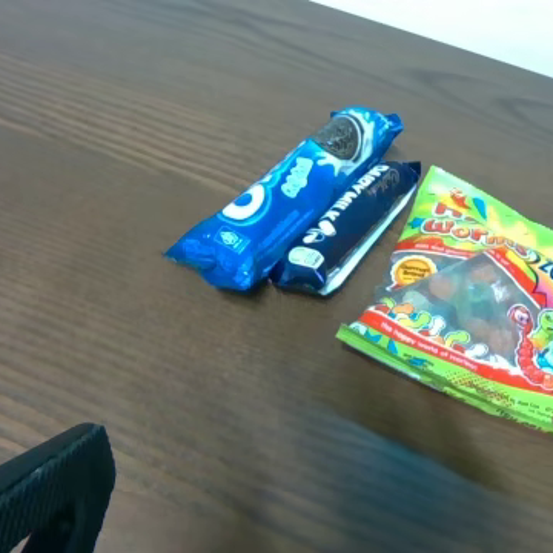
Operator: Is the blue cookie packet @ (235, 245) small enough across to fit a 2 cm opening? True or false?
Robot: false
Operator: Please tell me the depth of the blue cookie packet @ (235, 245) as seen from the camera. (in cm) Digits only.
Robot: 24.7
